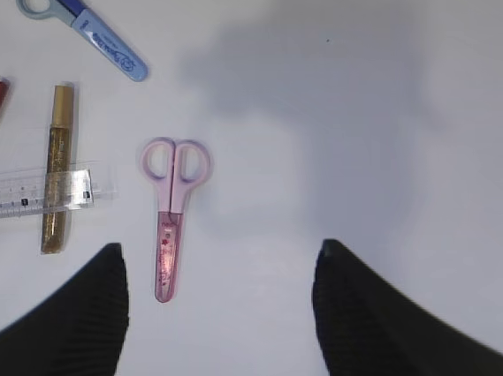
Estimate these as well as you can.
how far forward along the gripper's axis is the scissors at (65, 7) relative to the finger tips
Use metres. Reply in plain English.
The scissors at (65, 7) lies ahead of the gripper tips, along the gripper axis, by 0.256 metres.
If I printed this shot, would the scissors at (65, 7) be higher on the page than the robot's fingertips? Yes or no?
Yes.
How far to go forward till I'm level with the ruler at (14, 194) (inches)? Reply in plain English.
The along-axis distance from the fingertips to the ruler at (14, 194) works out to 8.1 inches.
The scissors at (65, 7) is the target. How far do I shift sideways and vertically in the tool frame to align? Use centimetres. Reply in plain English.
The sideways and vertical offset from the gripper's axis to the scissors at (65, 7) is 11.1 centimetres left and 4.3 centimetres up.
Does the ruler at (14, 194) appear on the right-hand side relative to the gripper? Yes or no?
No.
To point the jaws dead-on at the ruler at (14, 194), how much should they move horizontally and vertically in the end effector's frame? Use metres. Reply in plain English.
To line the gripper up with the ruler at (14, 194) in its own frame, it should move 0.155 metres left and 0.091 metres down.
